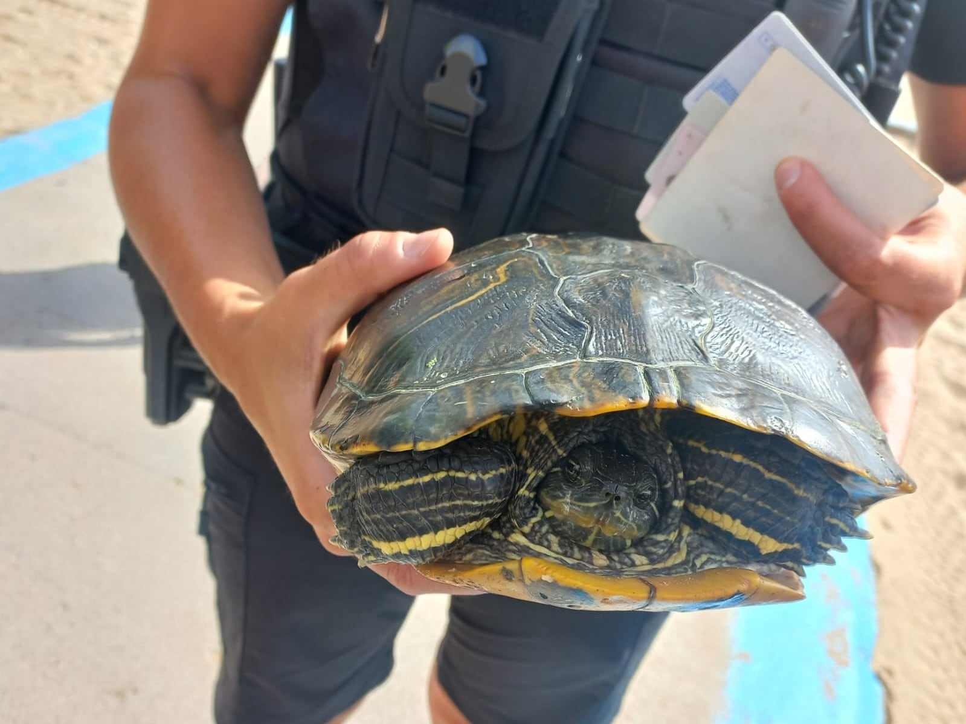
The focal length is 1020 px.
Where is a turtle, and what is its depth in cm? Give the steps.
Position in the image: (600, 432)
Opposite edges: (320, 403), (899, 465)
Apparent size = sqrt((899 - 320)^2 + (465 - 403)^2) = 582 px
True size ≈ 18.8 cm
Depth = focal length * true size / apparent size = 1020 * 18.8 / 582 = 32.9 cm
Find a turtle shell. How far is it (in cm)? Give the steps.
Position in the image: (597, 354)
Opposite edges: (351, 340), (853, 374)
Apparent size = sqrt((853 - 351)^2 + (374 - 340)^2) = 503 px
True size ≈ 16.2 cm
Depth = focal length * true size / apparent size = 1020 * 16.2 / 503 = 32.9 cm
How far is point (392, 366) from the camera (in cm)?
33.6
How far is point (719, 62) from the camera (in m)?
0.377
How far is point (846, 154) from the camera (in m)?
0.380
